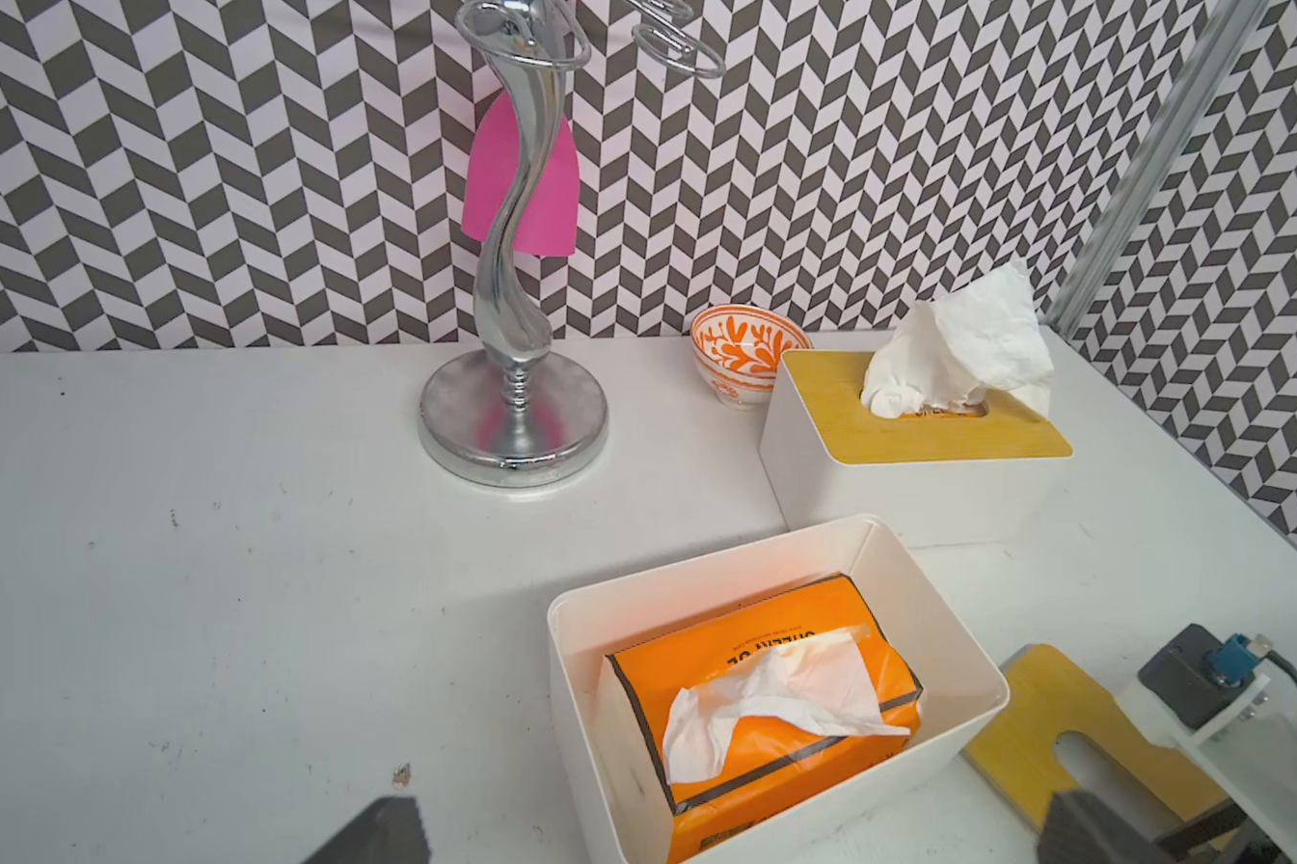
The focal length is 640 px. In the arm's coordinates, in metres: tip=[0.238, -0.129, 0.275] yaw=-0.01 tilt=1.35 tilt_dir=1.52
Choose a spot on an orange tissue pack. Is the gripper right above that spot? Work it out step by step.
Orange tissue pack: at (783, 774)
Going straight down, the gripper lands: below the picture
Error right in the picture ≈ 0.076 m
Error up in the picture ≈ 0.102 m
Picture right, in the arm's axes = (cos(yaw), sin(yaw)) = (cos(-0.01), sin(-0.01)) = (1.000, -0.010)
Picture up, in the arm's axes = (-sin(yaw), cos(yaw)) = (0.010, 1.000)
Move = error right × picture right + error up × picture up = 0.076 × (1.000, -0.010) + 0.102 × (0.010, 1.000) = (0.077, 0.101) m
Target = tip + move = (0.238, -0.129) + (0.077, 0.101) = (0.315, -0.028) m
Distance to move = √(0.077² + 0.101²) = 0.127 m
Lined up (within 0.02 m)? 0.127 ≥ 0.02, so no
